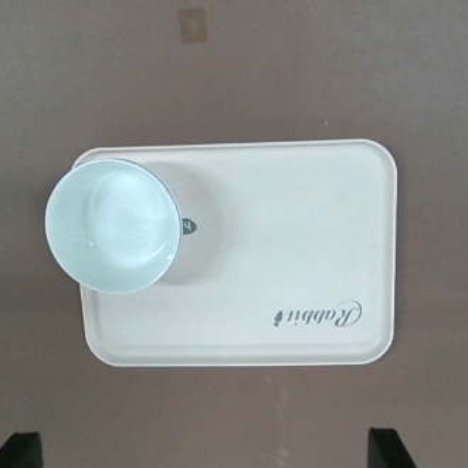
### Next target the light blue cup: what gripper-frame move gets the fingertips there? Reply in plain English.
11.2 centimetres to the left, 4.7 centimetres up and 36.2 centimetres forward from the fingertips.

